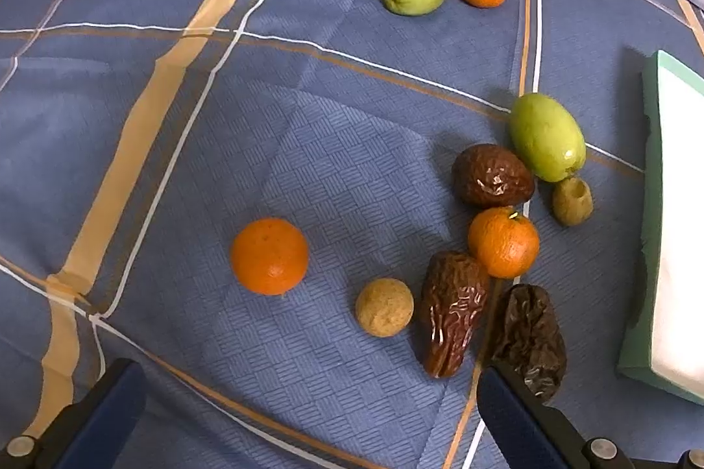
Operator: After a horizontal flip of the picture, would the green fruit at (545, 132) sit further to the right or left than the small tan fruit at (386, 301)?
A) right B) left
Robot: B
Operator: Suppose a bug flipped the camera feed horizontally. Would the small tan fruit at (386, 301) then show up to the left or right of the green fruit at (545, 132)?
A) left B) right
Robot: B
